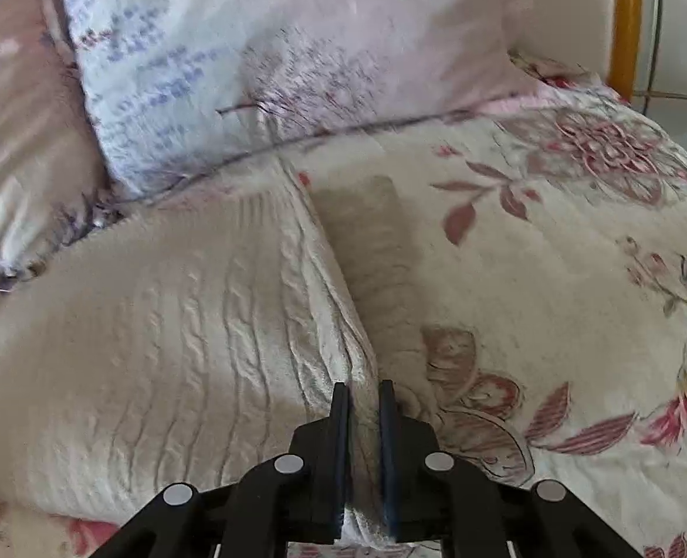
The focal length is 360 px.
The point at 87,107 is more remote from the camera than the point at 344,309 by 11 centimetres.
The z-distance from the camera to the point at 419,520 is 6 centimetres.
Comparing the point at 274,390 with the point at 482,256, the nearer to the camera is the point at 274,390.
The 3D distance between the point at 619,514 and the point at 649,451 comes to 3 centimetres.
The picture puts the point at 619,514 at a depth of 9 centimetres.
